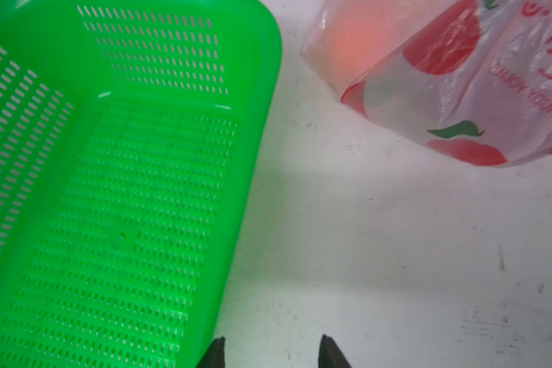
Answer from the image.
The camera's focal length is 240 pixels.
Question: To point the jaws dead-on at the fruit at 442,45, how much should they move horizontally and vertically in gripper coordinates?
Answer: 12.3 cm right / 10.8 cm up.

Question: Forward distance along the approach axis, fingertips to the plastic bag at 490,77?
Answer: 12.0 cm.

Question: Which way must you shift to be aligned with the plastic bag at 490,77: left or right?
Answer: Right.

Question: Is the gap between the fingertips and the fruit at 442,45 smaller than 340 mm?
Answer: Yep.

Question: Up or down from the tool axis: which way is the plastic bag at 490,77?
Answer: Up.

